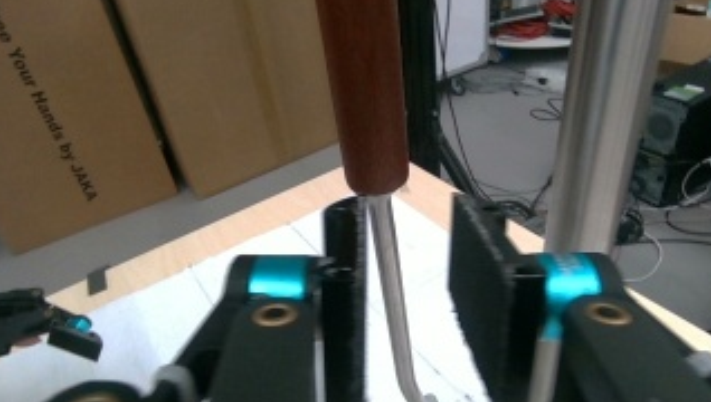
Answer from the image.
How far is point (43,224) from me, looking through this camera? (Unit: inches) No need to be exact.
70 inches.
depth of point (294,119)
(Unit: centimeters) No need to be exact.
205 centimeters.
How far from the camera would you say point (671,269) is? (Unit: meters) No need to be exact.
1.33 meters.
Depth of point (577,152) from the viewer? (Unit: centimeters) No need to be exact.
12 centimeters.
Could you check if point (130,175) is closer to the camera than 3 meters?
Yes.
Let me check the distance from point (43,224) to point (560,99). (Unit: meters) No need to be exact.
2.25 meters.
